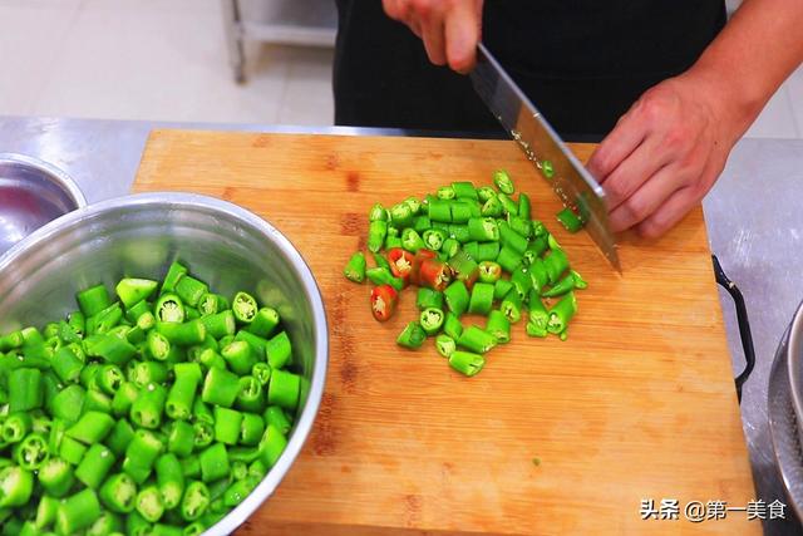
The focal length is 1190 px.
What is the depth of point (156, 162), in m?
1.08
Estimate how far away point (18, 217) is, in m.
1.08
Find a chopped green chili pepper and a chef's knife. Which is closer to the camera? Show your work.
Chopped green chili pepper: pixel (170, 480), depth ≈ 84.5 cm
Chef's knife: pixel (543, 148), depth ≈ 101.4 cm
Comparison: 84.5 < 101.4
Answer: chopped green chili pepper
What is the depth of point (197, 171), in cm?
108.5
